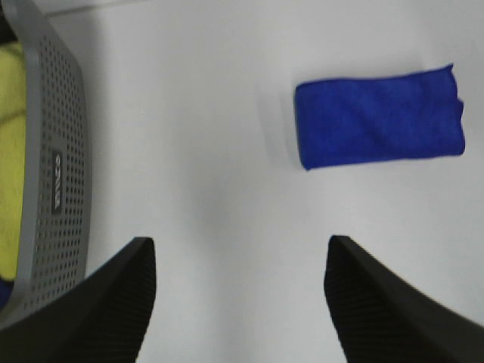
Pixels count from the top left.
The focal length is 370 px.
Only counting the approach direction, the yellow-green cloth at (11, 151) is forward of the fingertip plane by 19.1 centimetres.
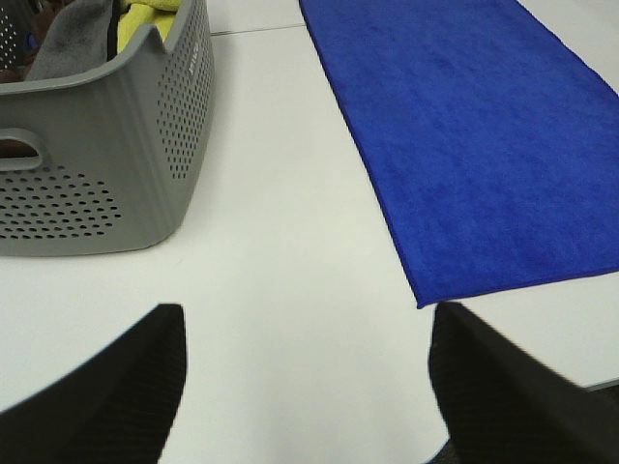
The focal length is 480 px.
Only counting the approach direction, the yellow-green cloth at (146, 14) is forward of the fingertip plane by 40.1 centimetres.
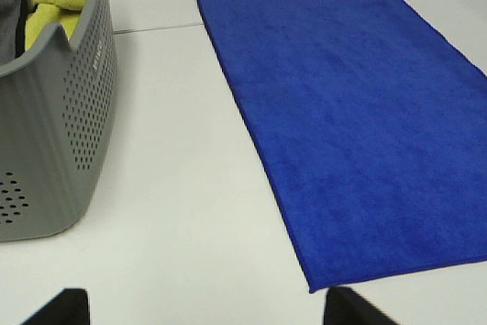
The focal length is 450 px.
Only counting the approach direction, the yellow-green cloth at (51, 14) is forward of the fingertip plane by 39.9 centimetres.
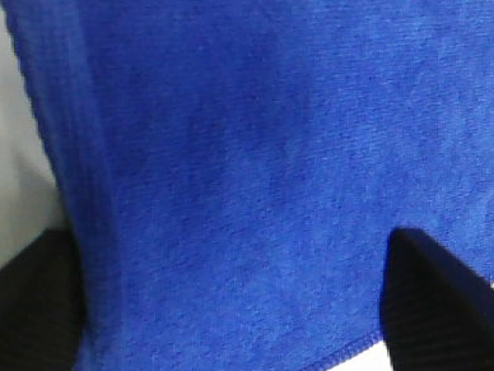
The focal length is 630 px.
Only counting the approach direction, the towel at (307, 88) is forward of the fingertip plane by 3.9 centimetres.
